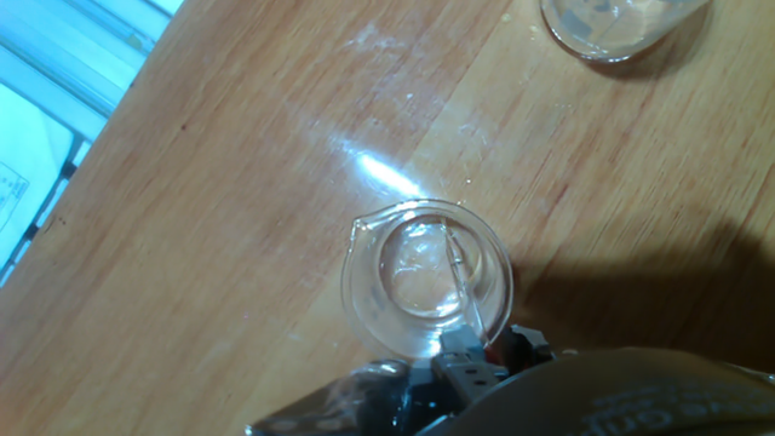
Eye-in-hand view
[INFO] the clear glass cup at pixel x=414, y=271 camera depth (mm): 316
